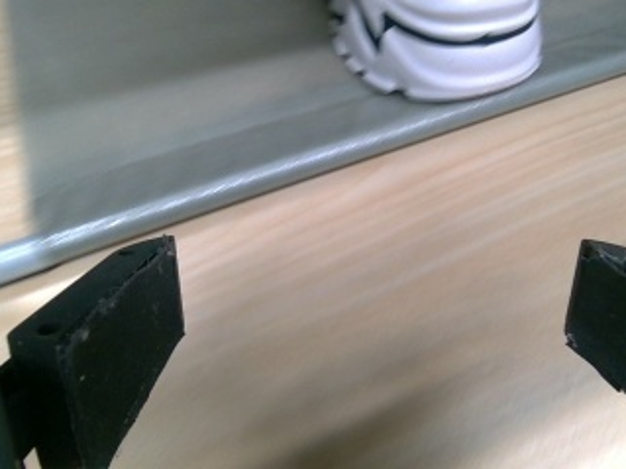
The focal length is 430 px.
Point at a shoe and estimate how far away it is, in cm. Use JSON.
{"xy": [440, 50], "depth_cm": 15.8}
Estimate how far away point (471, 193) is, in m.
0.165
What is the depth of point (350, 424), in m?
0.125
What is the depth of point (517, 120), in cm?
18.4
